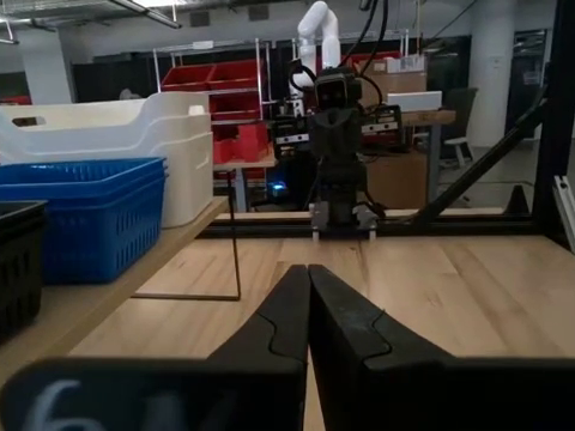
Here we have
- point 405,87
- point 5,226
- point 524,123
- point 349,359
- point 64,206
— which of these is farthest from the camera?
point 405,87

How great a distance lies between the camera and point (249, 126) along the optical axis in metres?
2.273

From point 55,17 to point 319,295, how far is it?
603.1 cm

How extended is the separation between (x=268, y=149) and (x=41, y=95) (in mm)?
3952

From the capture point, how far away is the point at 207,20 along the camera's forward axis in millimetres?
4682

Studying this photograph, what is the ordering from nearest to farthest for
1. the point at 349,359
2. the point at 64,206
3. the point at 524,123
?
the point at 349,359, the point at 64,206, the point at 524,123

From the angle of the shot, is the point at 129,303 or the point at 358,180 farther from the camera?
the point at 358,180

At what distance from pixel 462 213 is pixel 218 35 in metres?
4.633

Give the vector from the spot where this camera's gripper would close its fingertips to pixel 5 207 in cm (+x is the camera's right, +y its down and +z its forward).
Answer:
(-16.7, -2.4, 10.3)

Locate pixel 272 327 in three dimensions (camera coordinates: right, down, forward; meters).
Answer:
(-0.003, 0.020, 0.068)

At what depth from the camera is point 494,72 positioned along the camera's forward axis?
186.01 inches

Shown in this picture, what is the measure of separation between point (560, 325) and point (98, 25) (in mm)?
5675

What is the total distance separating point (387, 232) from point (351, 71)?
31.2 centimetres

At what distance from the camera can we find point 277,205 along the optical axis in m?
3.658

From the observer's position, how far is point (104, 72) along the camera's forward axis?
4.768 meters

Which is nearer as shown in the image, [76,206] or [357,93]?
[76,206]

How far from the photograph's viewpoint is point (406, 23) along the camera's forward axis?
4.704 metres

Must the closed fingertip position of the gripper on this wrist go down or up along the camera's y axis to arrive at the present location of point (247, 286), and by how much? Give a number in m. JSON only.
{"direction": "down", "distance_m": 0.085}

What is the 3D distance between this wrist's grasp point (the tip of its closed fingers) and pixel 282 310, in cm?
3.4

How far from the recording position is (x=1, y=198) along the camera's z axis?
0.765 ft

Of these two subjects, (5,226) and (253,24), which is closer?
(5,226)

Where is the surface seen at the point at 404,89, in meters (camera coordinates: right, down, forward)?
(0.737, -0.798, 2.469)

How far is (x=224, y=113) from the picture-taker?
397.7 centimetres

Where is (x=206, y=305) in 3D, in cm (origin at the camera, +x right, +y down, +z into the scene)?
(-10.8, 12.1, 51.4)

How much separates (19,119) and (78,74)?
17.349ft

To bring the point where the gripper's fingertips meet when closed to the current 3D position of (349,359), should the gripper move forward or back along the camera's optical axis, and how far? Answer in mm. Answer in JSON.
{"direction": "back", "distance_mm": 43}

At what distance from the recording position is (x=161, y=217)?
1.100 feet
